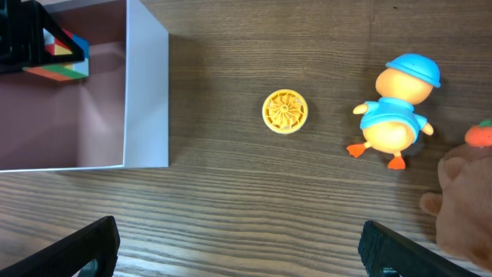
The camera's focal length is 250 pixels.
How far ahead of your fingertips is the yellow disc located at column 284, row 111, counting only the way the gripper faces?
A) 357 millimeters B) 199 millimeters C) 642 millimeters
B)
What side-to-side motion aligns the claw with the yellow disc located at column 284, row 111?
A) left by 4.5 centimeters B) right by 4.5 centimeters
B)
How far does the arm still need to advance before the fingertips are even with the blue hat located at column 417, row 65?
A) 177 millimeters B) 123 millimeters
A)
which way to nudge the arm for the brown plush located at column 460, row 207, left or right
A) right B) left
A)
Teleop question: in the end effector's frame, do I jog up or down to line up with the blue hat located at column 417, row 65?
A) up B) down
A)
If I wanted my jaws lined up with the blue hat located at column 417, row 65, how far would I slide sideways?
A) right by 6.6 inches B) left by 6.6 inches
A)
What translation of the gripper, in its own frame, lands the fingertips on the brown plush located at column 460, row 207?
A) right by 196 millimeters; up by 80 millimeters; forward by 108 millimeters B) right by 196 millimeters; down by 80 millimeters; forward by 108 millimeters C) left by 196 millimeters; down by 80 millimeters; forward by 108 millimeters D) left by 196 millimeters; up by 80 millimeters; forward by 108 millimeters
B)
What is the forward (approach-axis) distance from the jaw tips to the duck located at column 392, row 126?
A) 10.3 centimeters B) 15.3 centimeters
B)
